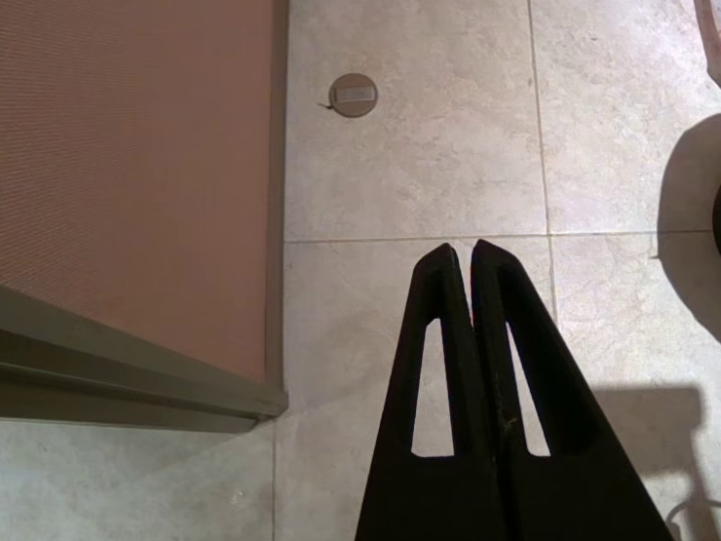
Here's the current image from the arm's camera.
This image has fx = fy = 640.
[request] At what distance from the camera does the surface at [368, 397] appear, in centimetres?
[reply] 69.7 cm
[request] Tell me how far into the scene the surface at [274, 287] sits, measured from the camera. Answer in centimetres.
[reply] 70.5 cm
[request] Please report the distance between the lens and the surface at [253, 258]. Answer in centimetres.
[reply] 63.6 cm
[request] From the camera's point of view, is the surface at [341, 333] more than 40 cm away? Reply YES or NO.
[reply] YES
